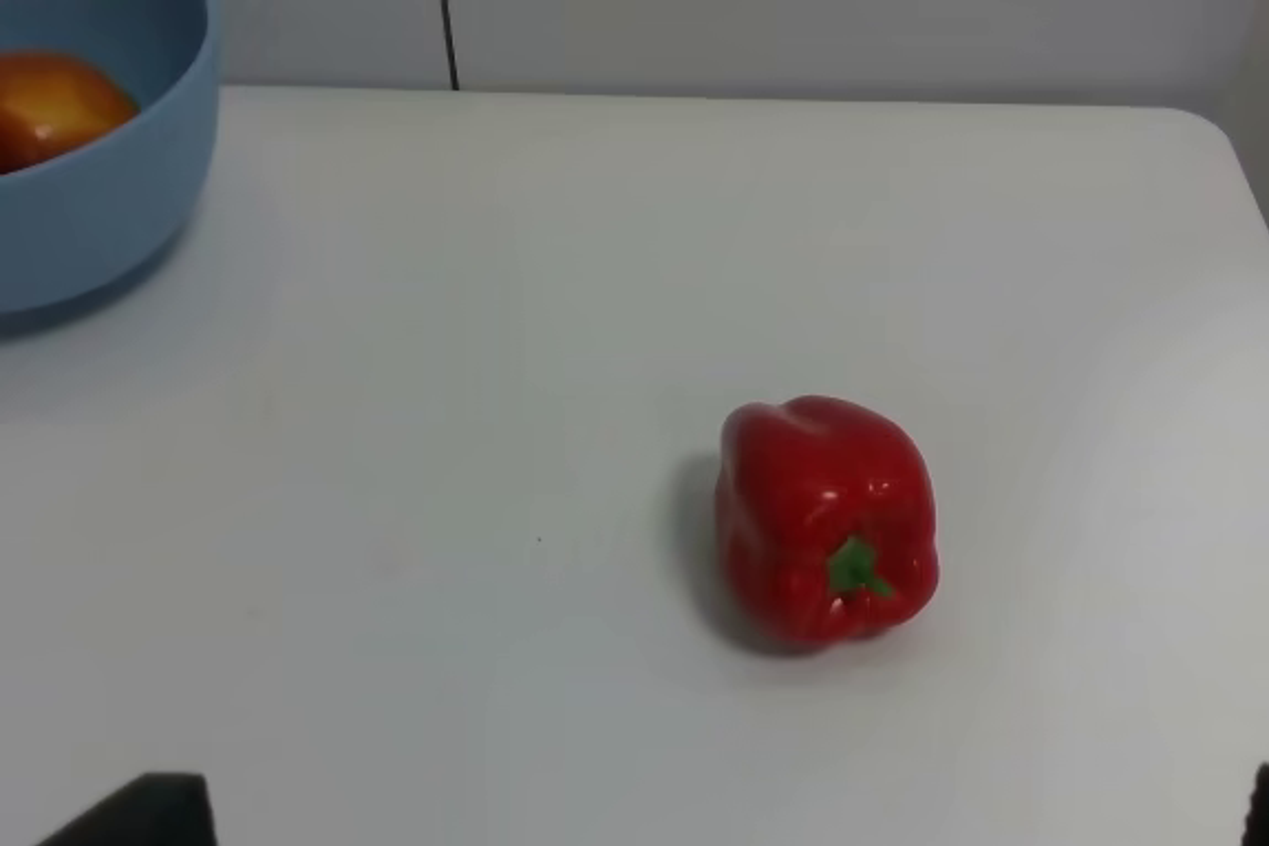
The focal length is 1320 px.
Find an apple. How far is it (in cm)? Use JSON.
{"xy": [60, 100], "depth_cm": 52.1}
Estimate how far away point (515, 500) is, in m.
0.494
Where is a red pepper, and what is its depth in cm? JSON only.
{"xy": [826, 520], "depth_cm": 42.0}
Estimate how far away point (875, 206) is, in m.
0.606
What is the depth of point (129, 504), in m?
0.488
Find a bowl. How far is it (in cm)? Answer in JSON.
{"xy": [84, 215], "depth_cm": 48.5}
